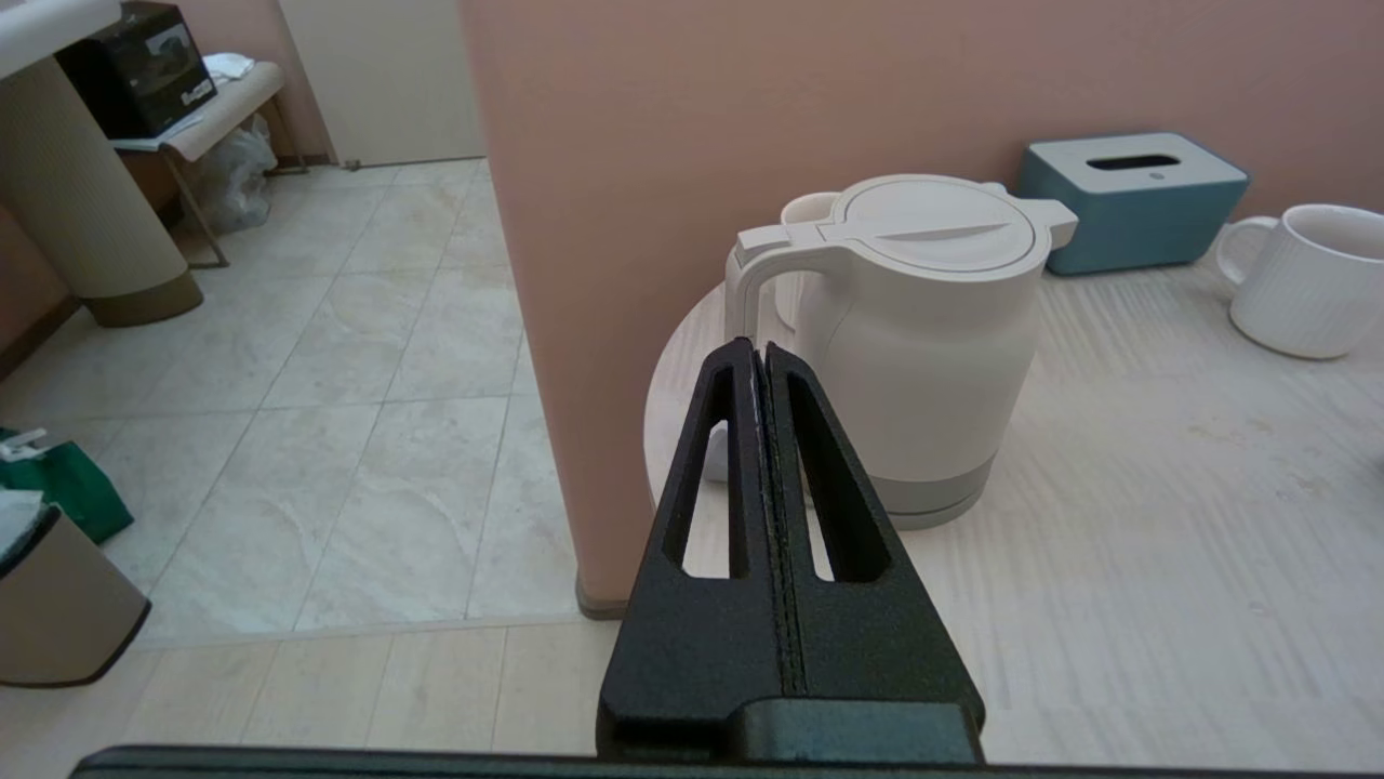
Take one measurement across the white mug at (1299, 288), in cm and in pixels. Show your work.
True size ≈ 12.5 cm
Opposite edges: (1299, 206), (1299, 356)
Size in pixels = 356 - 206 = 150 px
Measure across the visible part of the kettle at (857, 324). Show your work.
True size ≈ 18.4 cm
Opposite edges: (725, 281), (1023, 379)
Size in pixels = √((1023 - 725)² + (379 - 281)²) = 314 px
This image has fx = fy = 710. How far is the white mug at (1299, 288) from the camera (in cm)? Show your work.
Depth = focal length × true size / size in pixels = 710 × 12.5 / 150 = 59.2 cm
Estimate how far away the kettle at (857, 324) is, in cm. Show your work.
Depth = focal length × true size / size in pixels = 710 × 18.4 / 314 = 41.6 cm
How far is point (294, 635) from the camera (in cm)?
127.9
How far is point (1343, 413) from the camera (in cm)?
53.8
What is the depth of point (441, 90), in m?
2.559
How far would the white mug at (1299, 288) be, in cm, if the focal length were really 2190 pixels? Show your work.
Depth = focal length × true size / size in pixels = 2190 × 12.5 / 150 = 182.5 cm
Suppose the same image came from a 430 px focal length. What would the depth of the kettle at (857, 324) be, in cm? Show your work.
Depth = focal length × true size / size in pixels = 430 × 18.4 / 314 = 25.2 cm
